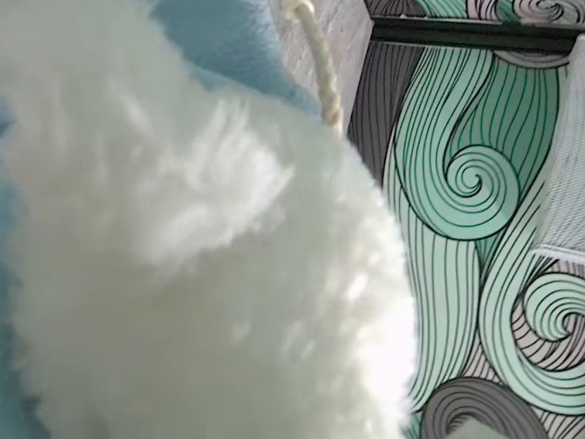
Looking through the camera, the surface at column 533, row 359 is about 74.6 cm away.
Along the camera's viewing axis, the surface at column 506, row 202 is 78.7 cm out.
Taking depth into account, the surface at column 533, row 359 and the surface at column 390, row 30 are 51.4 cm apart.
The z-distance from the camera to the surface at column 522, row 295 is 76.1 cm.
